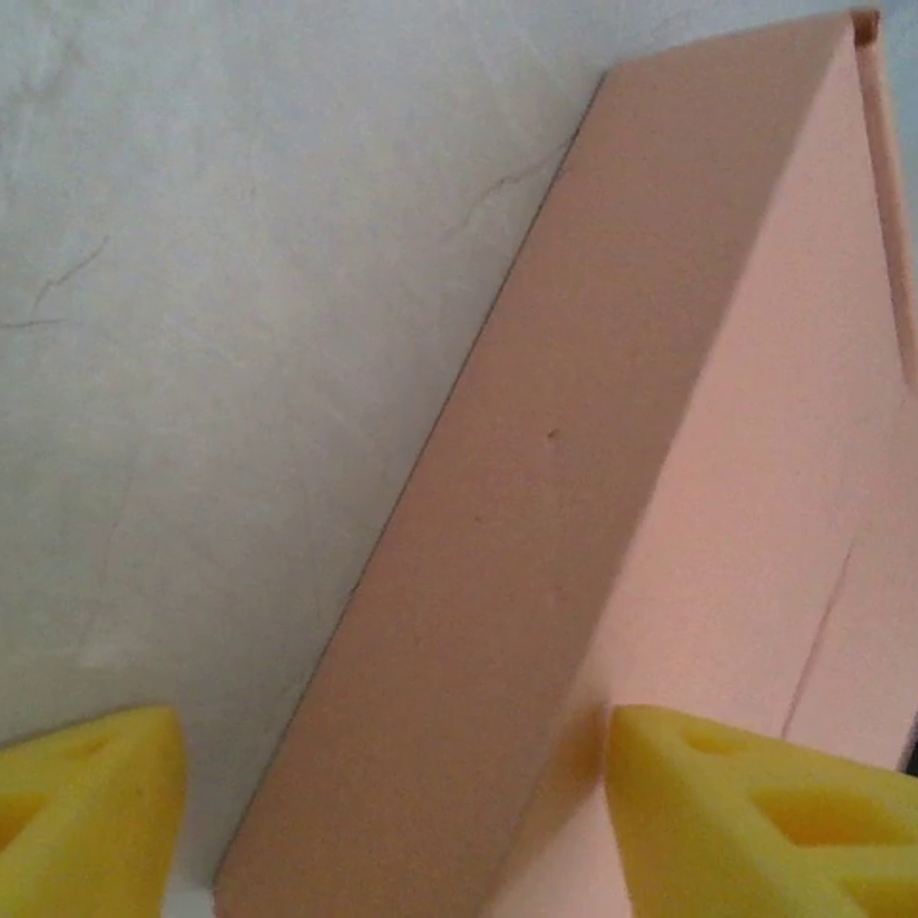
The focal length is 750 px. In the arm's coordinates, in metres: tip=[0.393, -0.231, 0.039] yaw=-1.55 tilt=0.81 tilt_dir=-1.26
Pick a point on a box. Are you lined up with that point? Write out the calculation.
Box: pixel (687, 431)
Where the gripper would land if lowered straight down: (391, 745)
Gap right in the picture ≈ 0.035 m
Gap up in the picture ≈ 0.036 m
Picture right, in the arm's axes = (cos(yaw), sin(yaw)) = (cos(-1.55), sin(-1.55)) = (0.021, -1.000)
Picture up, in the arm's axes = (-sin(yaw), cos(yaw)) = (1.000, 0.021)
Move = gap right × picture right + gap up × picture up = 0.035 × (0.021, -1.000) + 0.036 × (1.000, 0.021) = (0.037, -0.034) m
Target = tip + move = (0.393, -0.231) + (0.037, -0.034) = (0.430, -0.265) m
Distance to move = √(0.037² + (-0.034)²) = 0.050 m
Lined up (within 0.02 m)? 0.050 ≥ 0.02, so no
